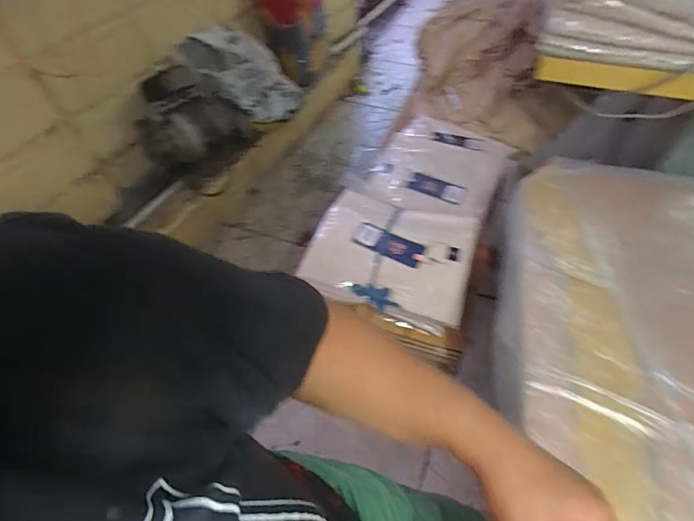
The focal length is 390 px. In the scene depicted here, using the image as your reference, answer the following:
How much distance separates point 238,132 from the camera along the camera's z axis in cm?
138.6

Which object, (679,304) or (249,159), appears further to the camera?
(249,159)

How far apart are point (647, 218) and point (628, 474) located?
1.150ft

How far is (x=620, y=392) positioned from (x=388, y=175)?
599mm

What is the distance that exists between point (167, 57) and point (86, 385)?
1260mm

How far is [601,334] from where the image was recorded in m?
0.402

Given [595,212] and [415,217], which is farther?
[415,217]

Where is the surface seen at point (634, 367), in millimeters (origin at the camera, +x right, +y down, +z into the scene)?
(296, 110, 372)

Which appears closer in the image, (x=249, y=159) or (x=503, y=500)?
(x=503, y=500)

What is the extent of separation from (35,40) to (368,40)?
1.505 m

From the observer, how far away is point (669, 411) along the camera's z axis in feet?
1.107

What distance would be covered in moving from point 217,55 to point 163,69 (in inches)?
6.64

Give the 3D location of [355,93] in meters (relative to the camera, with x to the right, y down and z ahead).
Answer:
(0.048, -0.775, 1.838)

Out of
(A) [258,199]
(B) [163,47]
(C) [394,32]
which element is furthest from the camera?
(C) [394,32]

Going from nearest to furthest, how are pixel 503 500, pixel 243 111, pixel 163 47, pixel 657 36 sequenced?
pixel 503 500
pixel 657 36
pixel 163 47
pixel 243 111

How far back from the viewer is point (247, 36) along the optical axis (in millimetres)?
1532

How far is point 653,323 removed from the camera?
1.319 ft

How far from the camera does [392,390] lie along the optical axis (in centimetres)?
29.4

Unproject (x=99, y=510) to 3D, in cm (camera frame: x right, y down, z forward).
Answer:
(-7.5, 7.7, 13.2)

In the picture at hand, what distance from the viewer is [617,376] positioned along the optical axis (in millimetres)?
367

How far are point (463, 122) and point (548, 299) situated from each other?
611 mm

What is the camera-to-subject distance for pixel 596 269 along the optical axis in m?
0.456

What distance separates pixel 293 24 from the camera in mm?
1409
